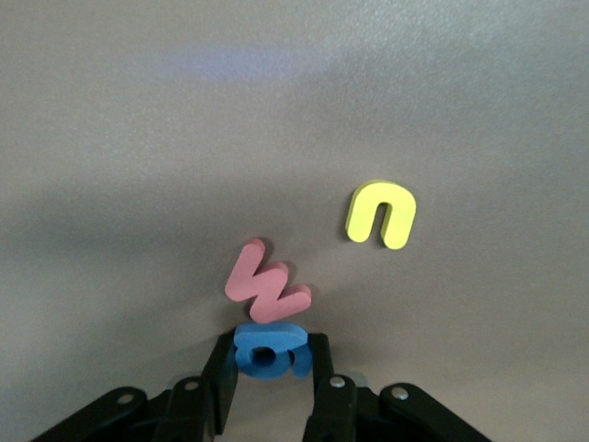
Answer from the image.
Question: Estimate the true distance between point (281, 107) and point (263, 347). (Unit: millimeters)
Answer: It's about 101 mm.

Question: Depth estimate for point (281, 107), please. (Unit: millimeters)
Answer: The camera is 130 mm from point (281, 107).

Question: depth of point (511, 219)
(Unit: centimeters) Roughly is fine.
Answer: It's roughly 14 cm from the lens.

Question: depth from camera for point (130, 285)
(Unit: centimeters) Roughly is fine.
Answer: 15 cm from the camera.

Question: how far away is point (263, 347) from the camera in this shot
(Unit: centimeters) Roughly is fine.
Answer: Its depth is about 16 cm.

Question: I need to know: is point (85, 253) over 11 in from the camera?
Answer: no

